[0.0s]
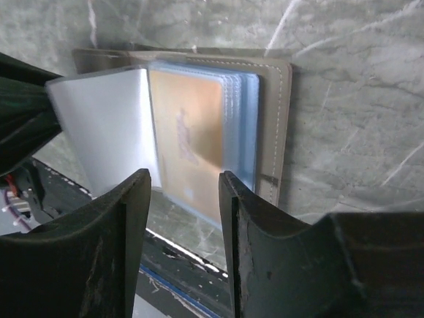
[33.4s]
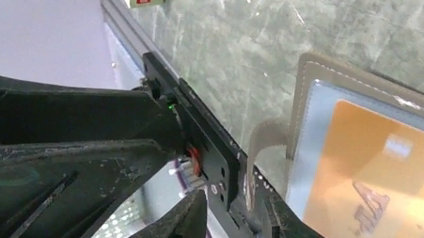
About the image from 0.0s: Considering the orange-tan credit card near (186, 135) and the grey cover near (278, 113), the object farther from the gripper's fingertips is the grey cover.
